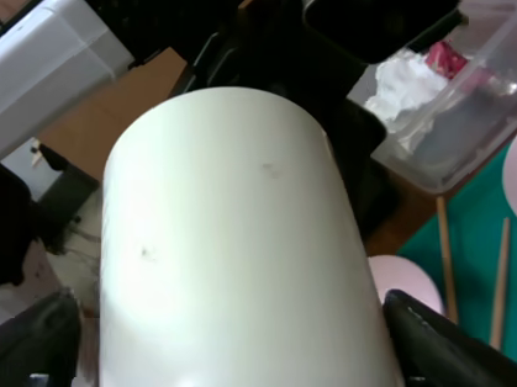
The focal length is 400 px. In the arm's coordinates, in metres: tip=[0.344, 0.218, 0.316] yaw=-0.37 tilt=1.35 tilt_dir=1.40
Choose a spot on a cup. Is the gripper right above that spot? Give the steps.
Cup: at (232, 250)
Where the gripper would land: (227, 310)
Gap right in the image ~ 0.016 m
Gap up in the image ~ 0.000 m
Image right, in the arm's axes = (cos(yaw), sin(yaw)) = (cos(-0.37), sin(-0.37)) = (0.932, -0.362)
Image up, in the arm's axes = (-sin(yaw), cos(yaw)) = (0.362, 0.932)
Move = gap right * image right + gap up * image up = 0.016 * (0.932, -0.362) + 0.000 * (0.362, 0.932) = (0.015, -0.006) m
New position = tip + move = (0.344, 0.218) + (0.015, -0.006) = (0.359, 0.212) m
Length of the move = sqrt(0.015**2 + (-0.006)**2) = 0.016 m
Lined up (within 0.02 m)? 0.016 < 0.02, so yes
